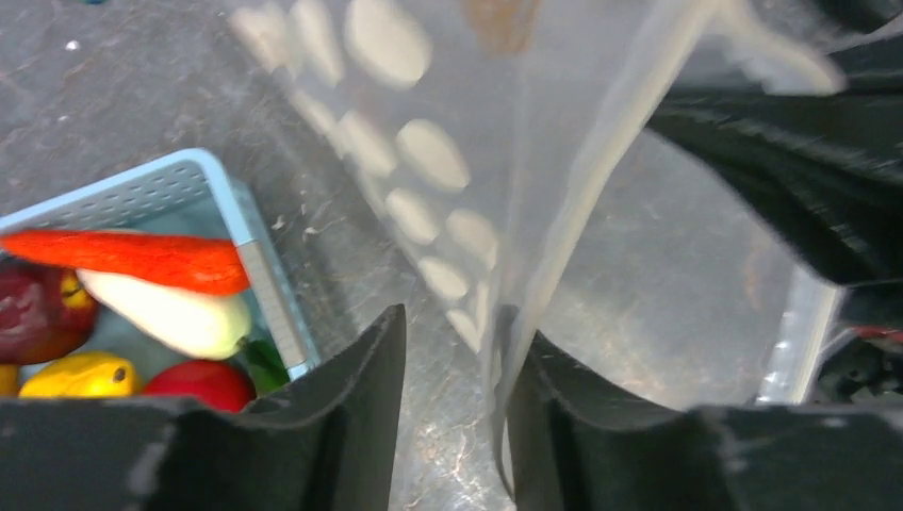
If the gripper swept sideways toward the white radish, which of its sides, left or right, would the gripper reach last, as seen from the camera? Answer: Left
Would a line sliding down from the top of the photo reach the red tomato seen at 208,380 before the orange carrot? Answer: No
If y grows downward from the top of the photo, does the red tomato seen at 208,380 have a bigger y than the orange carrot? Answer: Yes
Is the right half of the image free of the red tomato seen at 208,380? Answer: Yes
